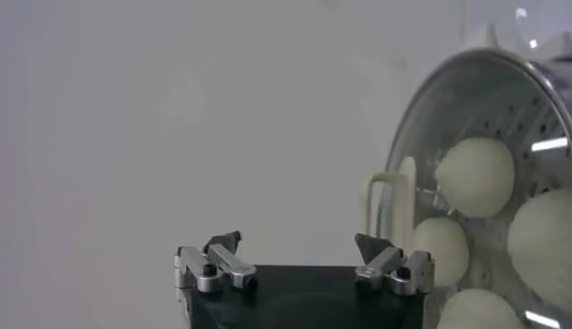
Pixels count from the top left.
1. depth of the surface at (290, 108)
65 cm
2. Depth check: which is nearer the camera, the surface at (457, 253) or the surface at (285, 150)?
the surface at (457, 253)
3. Find the distance between the surface at (409, 70) and the camera.
67 cm
4. I'd like the distance from the camera to the surface at (245, 140).
64 cm
5. How far is the surface at (152, 75) from me, looking through this camera?
66 cm
6. For this image, determine the depth of the surface at (266, 13).
69 cm
7. Estimate the real-world distance between the surface at (285, 150) and the surface at (245, 140).
9 cm
